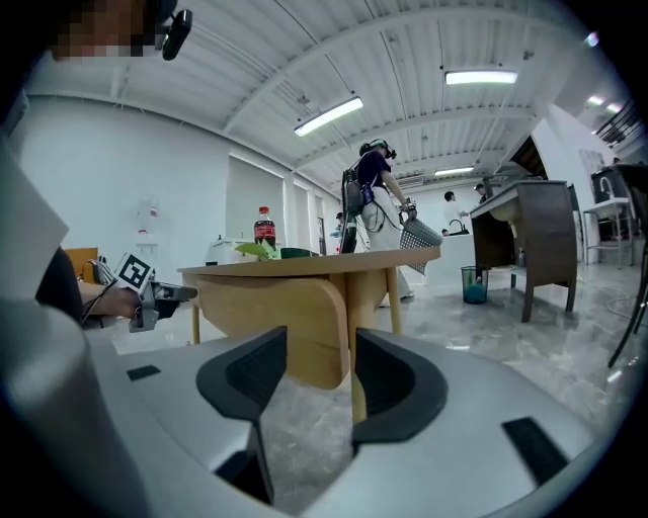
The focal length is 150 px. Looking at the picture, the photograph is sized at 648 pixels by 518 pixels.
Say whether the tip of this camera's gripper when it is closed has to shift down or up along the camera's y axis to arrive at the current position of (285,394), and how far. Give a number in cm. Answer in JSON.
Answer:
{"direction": "down", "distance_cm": 42.8}

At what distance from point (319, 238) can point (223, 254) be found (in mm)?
3178

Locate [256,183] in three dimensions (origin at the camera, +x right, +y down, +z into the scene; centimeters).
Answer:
(-137.9, -150.5, 293.2)

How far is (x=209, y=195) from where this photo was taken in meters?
1.98

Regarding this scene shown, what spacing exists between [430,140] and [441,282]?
3.31 m

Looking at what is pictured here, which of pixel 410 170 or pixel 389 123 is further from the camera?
pixel 410 170

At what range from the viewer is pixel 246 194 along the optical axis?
272.0 cm

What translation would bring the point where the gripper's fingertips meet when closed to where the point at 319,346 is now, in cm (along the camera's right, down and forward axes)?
(0.5, 2.6, 1.4)

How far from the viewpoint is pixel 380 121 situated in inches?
88.99

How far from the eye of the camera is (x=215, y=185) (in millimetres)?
2058

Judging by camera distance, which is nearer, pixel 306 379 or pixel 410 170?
pixel 306 379

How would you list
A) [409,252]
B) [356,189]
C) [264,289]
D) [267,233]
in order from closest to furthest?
[409,252] → [264,289] → [267,233] → [356,189]

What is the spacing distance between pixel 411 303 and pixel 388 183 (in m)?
1.01

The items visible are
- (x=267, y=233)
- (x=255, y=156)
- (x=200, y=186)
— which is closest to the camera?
(x=267, y=233)

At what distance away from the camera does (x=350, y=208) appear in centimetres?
114.8

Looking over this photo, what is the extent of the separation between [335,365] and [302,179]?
15.078 ft

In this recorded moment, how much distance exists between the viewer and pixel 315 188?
182.72 inches

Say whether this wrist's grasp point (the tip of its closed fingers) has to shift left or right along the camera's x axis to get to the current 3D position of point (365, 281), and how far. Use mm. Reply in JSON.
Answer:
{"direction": "right", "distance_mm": 59}

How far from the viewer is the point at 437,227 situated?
417.1 cm

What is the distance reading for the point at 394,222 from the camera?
108.6 cm

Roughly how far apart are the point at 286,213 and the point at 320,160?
164.1 cm

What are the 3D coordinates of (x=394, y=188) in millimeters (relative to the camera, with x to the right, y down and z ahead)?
(560, -514, 1074)

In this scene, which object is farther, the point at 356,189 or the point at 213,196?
the point at 213,196

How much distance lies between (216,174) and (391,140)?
3.56 m

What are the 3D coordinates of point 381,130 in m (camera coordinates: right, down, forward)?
(1.131, -2.393, 2.354)

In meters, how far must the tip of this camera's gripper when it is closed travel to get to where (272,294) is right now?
0.06

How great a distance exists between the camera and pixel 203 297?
0.30 meters
